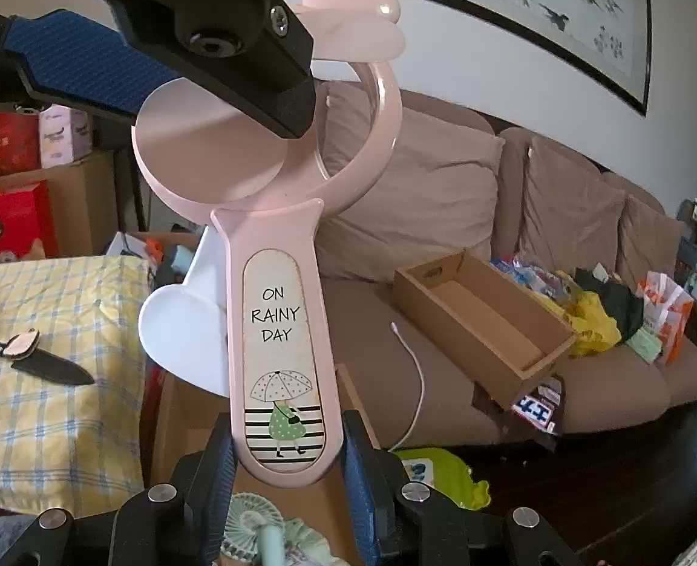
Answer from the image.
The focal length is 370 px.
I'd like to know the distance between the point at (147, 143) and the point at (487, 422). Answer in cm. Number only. 70
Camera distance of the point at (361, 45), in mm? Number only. 72
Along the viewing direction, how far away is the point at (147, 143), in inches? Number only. 3
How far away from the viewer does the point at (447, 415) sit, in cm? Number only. 61
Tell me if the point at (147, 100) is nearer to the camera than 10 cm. yes
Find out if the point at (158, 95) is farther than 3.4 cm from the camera yes
